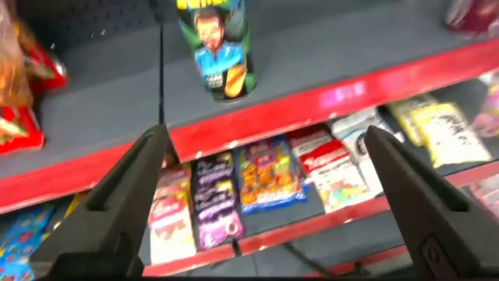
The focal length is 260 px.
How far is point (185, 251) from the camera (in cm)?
58.8
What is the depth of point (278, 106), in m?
0.28
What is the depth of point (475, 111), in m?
0.70
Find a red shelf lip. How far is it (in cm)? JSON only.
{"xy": [205, 137], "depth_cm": 28.1}
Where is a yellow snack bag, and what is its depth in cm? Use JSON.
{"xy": [453, 143], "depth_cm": 67.2}
